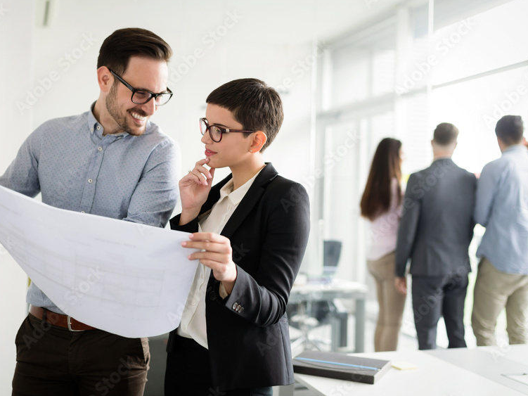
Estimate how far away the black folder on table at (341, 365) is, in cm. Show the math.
Edges: (293, 359), (384, 373)
Actual size ≈ 31.3 cm
Size in pixels = sqrt((384 - 293)^2 + (373 - 359)^2) = 92 px
Focal length ≈ 500 px
Depth = focal length * actual size / size in pixels = 500 * 31.3 / 92 = 170.1 cm
